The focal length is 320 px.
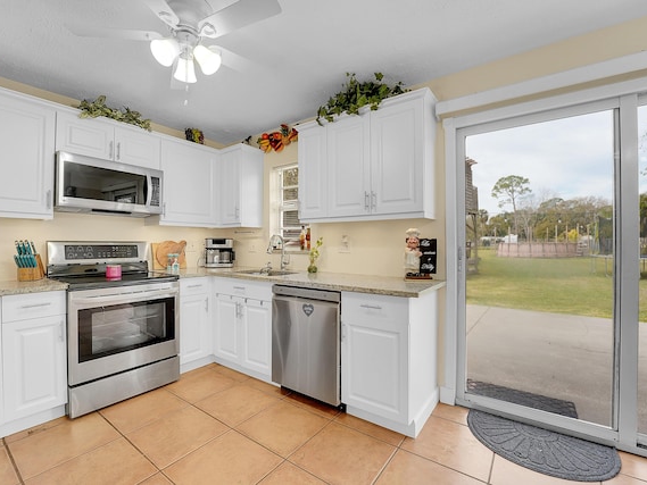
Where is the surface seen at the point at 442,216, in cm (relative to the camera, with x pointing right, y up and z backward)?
(93, 21, -255)

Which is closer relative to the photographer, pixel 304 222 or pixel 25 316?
pixel 25 316

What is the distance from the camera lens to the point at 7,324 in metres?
1.97

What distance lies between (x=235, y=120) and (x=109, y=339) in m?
2.35

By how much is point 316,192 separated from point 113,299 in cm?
183

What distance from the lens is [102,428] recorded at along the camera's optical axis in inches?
82.6

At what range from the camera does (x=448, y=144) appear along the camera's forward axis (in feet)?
8.28

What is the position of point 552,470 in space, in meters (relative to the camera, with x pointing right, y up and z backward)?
(1.23, -1.23, -1.78)

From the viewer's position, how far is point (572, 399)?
2.19 m

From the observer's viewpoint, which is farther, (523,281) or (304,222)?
(304,222)

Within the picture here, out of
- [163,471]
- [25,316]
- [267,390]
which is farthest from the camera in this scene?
[267,390]

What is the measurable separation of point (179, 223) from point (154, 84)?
4.33 feet

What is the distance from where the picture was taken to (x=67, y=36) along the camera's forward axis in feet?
6.53

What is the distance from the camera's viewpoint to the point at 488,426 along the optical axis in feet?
7.22

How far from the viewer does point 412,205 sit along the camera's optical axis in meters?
2.38

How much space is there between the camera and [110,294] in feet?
7.86

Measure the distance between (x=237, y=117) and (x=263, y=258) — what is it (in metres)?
1.56

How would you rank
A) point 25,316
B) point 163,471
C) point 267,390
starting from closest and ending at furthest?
point 163,471, point 25,316, point 267,390

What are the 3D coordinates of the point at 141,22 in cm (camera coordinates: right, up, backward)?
(-108, 131, -188)

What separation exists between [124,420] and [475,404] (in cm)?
252

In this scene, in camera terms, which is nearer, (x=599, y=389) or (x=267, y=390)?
(x=599, y=389)

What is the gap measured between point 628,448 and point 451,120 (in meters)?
2.36

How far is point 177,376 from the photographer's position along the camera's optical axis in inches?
111
